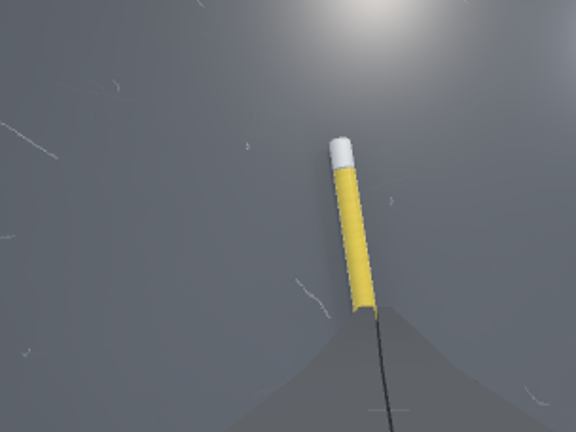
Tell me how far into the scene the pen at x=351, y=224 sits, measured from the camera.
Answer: Its depth is about 24.3 centimetres.
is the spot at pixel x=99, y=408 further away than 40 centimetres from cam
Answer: No.
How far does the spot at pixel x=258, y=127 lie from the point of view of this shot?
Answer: 26.2 centimetres from the camera.
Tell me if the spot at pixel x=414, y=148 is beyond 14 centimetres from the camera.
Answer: Yes.
